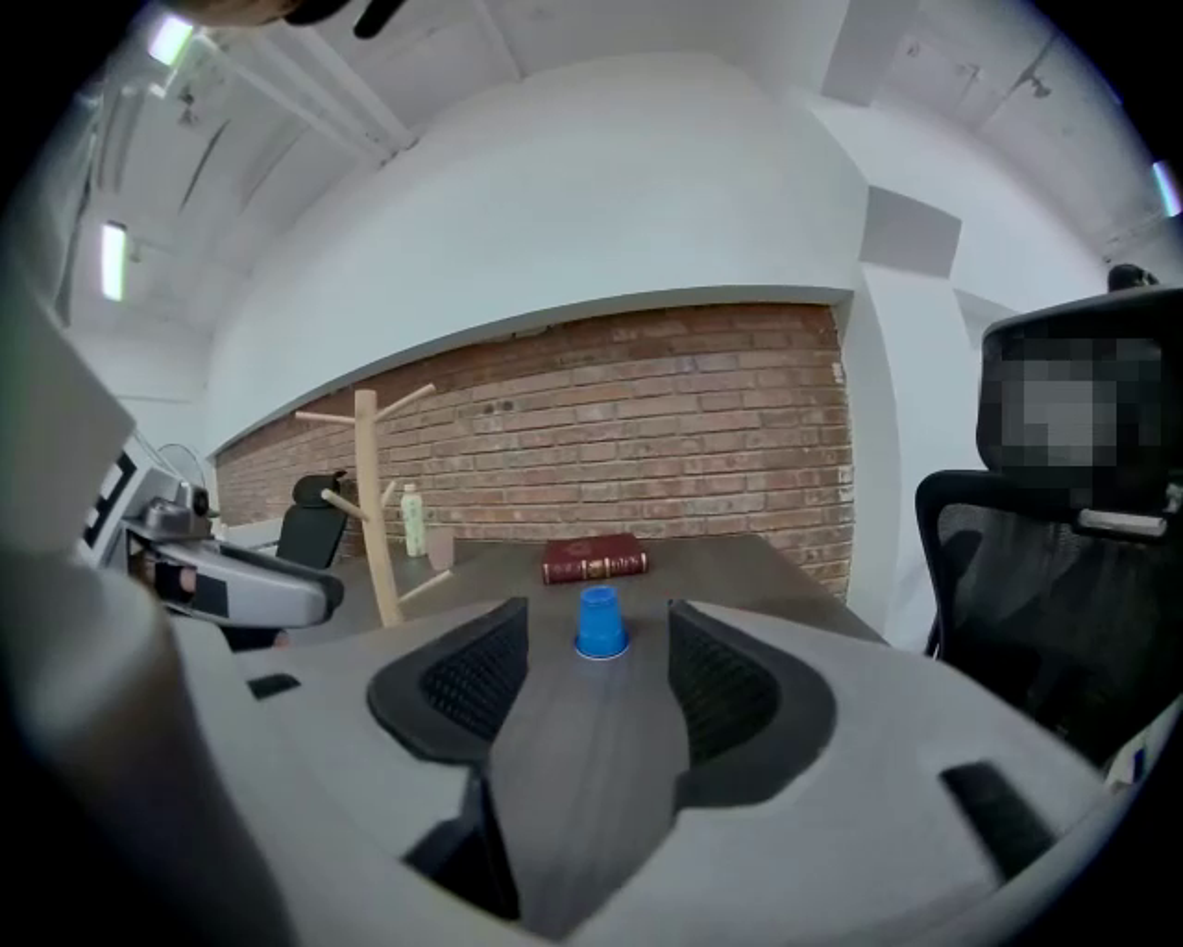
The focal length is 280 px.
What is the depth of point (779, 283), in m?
0.570
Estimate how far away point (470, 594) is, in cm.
50.7
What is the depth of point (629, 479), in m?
0.803
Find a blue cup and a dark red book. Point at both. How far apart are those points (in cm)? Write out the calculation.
Blue cup: pixel (597, 622), depth ≈ 32.4 cm
Dark red book: pixel (594, 557), depth ≈ 56.8 cm
Offset across the image ≈ 0.4 cm
Depth offset = 56.8 - 32.4 = 24.4 cm
Straight-line distance = √(offset across the image² + depth offset²) = √(0.4² + 24.4²) = 24.4 cm
